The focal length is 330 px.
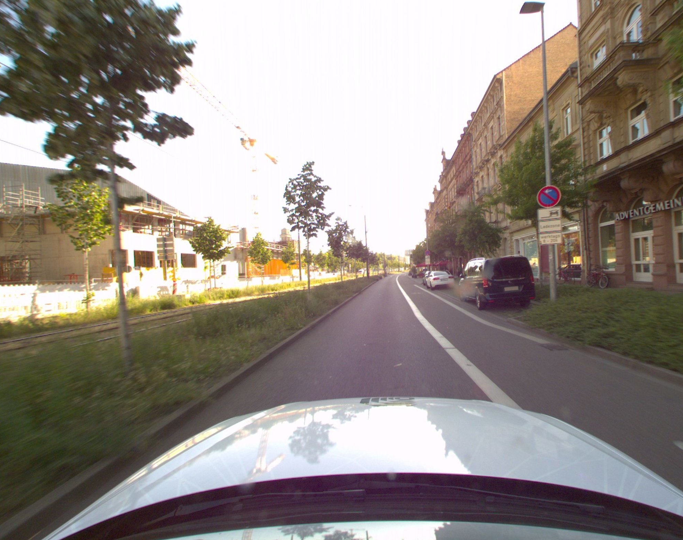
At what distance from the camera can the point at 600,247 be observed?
16.1 metres

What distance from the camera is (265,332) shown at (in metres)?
7.77

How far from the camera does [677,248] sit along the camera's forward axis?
37.5 ft

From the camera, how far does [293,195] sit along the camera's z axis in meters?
14.5

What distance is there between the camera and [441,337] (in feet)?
23.4

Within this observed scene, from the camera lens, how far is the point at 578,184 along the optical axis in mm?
11758

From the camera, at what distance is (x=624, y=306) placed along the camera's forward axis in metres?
5.96

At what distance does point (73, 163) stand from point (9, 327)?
9666 mm

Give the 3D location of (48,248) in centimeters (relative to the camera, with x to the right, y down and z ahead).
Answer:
(-3528, -261, 4575)

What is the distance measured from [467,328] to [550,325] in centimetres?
185

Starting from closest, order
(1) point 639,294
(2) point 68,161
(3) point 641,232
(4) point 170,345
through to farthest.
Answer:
(2) point 68,161 < (4) point 170,345 < (1) point 639,294 < (3) point 641,232

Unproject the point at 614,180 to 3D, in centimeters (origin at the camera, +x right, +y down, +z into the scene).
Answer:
(1257, -405, 1385)

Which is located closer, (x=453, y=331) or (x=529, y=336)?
(x=529, y=336)

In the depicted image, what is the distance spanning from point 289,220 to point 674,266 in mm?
15596

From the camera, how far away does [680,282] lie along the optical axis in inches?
433

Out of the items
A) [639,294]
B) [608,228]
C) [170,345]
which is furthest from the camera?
[608,228]

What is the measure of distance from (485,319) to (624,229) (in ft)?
34.4

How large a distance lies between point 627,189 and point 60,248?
56443 millimetres

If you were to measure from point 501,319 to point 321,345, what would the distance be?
565cm

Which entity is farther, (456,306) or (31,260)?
(31,260)

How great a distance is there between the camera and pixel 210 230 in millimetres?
25918

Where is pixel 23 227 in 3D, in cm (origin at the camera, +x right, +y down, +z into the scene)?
(-3872, -515, 4658)

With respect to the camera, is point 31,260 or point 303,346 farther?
point 31,260
